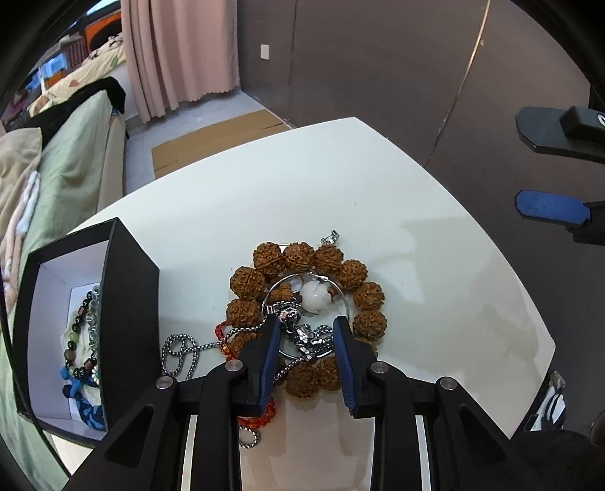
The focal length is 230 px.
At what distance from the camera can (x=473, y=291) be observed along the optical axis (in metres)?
0.148

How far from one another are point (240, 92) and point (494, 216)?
166.1 centimetres

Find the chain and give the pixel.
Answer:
(181, 349)

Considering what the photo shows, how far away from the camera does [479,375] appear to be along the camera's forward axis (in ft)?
0.382

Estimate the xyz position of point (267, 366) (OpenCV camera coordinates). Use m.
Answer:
(-0.014, 0.039, 0.080)

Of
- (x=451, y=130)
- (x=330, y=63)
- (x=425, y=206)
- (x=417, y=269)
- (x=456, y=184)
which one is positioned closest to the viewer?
(x=417, y=269)

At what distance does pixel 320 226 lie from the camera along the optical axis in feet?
0.552

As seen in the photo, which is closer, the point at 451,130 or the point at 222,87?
the point at 451,130

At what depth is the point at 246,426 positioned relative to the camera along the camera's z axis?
9.9 cm

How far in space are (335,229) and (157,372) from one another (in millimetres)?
152

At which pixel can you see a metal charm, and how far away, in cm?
[302, 334], 12.0 cm

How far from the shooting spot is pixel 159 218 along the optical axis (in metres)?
0.164

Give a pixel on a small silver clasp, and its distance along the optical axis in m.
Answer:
[330,237], 0.157 m

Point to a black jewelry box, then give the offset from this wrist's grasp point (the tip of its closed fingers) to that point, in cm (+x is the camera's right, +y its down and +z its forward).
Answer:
(128, 287), offset (-9.2, -2.2, -3.4)

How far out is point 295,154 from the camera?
208 millimetres

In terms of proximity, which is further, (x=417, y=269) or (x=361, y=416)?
(x=417, y=269)

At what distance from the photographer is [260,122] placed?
103.5 centimetres

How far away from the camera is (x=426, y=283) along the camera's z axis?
15.0 cm

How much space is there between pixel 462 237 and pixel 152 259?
0.835 ft

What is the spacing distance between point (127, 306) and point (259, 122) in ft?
4.000

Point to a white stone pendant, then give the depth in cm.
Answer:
(313,297), 12.8 cm

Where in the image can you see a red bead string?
[262, 420]

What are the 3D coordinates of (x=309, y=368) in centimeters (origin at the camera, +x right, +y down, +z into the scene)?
(0.3, 5.5, 11.1)
